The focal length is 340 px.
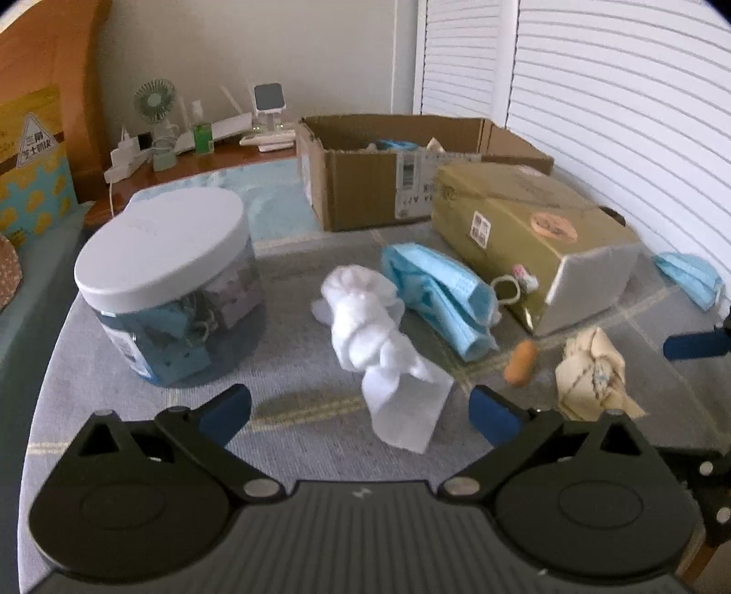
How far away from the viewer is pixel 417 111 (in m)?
0.844

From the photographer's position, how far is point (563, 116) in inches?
14.27

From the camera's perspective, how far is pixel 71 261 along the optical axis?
43.2 cm

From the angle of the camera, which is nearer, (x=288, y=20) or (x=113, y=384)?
(x=113, y=384)

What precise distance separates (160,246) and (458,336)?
0.478 ft

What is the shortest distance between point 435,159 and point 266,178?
20.7 cm

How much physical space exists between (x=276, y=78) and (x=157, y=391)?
34.89 inches

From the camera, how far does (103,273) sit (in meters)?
0.119

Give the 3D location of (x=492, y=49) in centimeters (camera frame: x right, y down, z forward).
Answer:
(25.3, -49.7, 47.9)

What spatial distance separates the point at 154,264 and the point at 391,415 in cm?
11.9

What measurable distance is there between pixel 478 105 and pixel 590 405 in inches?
26.28

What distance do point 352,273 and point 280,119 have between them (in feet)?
2.497

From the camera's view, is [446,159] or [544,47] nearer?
[446,159]

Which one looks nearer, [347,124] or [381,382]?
[381,382]

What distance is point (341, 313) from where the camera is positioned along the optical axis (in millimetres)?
146

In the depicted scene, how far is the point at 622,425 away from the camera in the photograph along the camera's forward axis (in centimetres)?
6.7

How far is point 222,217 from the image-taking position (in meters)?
0.148

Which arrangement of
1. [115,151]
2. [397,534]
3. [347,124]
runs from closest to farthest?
[397,534], [347,124], [115,151]

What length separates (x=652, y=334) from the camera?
18.1 centimetres

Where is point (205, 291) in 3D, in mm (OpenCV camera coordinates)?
(-71, -7, 145)

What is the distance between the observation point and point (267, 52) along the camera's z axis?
0.684 metres

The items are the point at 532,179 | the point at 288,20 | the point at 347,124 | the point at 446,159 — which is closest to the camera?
the point at 532,179

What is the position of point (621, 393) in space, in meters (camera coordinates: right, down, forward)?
(0.120, 0.039, 0.119)
